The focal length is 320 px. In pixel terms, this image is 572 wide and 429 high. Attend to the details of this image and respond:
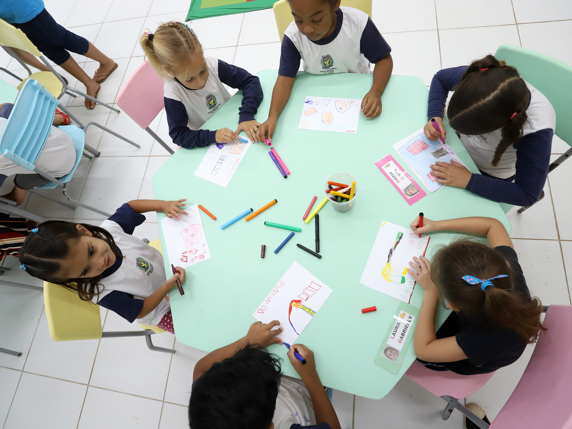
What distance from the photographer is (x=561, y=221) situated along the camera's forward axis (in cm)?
172

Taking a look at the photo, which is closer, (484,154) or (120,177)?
(484,154)

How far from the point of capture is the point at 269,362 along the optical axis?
0.96m

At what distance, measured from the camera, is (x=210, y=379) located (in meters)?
0.91

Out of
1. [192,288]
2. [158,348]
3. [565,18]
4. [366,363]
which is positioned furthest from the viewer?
[565,18]

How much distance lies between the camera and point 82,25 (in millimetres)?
3321

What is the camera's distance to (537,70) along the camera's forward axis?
1223 millimetres

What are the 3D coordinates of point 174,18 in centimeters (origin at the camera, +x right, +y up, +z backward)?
(-103, 181, -300)

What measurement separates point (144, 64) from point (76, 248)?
3.15 ft

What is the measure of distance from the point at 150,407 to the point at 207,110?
63.3 inches

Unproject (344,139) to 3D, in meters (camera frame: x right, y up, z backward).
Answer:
(0.23, 0.30, -1.27)

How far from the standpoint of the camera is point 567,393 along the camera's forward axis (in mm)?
799

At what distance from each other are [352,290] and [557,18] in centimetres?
256

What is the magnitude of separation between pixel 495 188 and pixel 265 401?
0.98 meters

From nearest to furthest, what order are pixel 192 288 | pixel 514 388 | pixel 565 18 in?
pixel 192 288 → pixel 514 388 → pixel 565 18

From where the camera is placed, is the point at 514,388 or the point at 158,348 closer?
the point at 514,388

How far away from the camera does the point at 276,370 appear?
3.18 feet

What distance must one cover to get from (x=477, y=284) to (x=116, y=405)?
1.92 meters

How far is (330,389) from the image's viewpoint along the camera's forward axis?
1.29m

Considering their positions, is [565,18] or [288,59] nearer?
[288,59]

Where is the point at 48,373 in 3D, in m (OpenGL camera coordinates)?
(-1.41, -0.94, -1.94)

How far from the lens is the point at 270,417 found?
2.97ft

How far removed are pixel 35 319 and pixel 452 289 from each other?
243 centimetres
